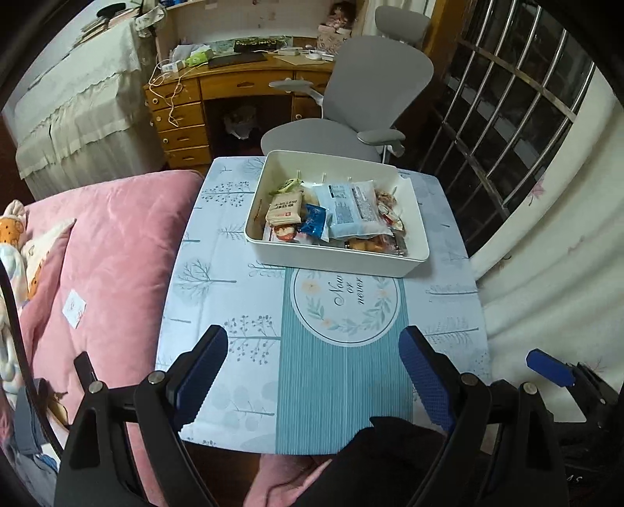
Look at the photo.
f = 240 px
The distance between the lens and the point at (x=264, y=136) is 96.8 centimeters.
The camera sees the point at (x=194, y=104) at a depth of 97.4 centimeters.
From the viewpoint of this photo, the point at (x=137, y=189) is 66.3 centimeters away.
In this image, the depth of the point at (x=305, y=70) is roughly 89.4 centimeters.
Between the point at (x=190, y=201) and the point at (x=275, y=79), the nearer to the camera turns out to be the point at (x=190, y=201).
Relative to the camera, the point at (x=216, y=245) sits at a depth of 45.6 centimeters.
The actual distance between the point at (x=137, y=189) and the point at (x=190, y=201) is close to 22.5 centimeters.
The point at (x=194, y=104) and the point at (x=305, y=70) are 61.1 centimeters apart.
